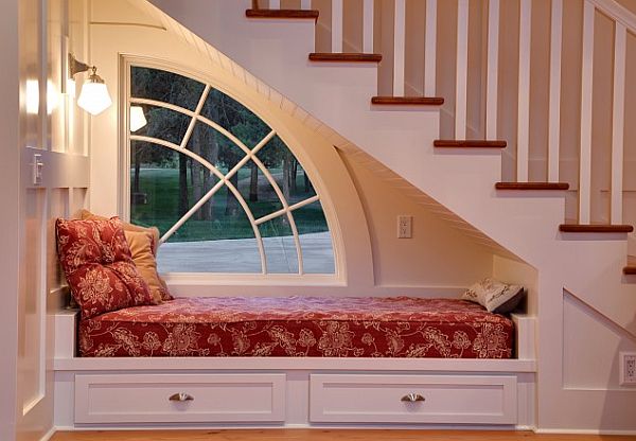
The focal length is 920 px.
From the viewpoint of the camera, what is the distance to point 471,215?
12.2 feet

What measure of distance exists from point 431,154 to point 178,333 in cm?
126

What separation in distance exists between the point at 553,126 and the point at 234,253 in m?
1.77

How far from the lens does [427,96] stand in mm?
3627

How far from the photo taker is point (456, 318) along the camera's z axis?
382 centimetres

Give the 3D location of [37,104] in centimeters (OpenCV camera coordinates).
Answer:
(-105, -44, 346)

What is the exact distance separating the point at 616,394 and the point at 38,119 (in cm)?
255

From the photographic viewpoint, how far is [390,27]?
4.45 meters

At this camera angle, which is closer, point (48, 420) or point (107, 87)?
point (48, 420)

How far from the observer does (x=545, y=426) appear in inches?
149

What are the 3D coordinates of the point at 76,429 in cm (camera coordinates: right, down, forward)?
(-98, 85, 374)

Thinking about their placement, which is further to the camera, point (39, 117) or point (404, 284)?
point (404, 284)

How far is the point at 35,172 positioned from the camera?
337cm

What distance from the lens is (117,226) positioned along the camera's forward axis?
415 centimetres

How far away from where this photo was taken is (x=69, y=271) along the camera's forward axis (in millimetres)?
3775

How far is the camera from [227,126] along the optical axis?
4.66 meters

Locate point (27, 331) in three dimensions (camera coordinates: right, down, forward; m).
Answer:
(-1.06, 0.41, 3.36)

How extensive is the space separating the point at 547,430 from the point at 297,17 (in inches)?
77.0

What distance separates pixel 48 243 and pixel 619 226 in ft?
7.50

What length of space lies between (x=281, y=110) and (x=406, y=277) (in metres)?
1.04

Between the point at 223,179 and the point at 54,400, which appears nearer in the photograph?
the point at 54,400
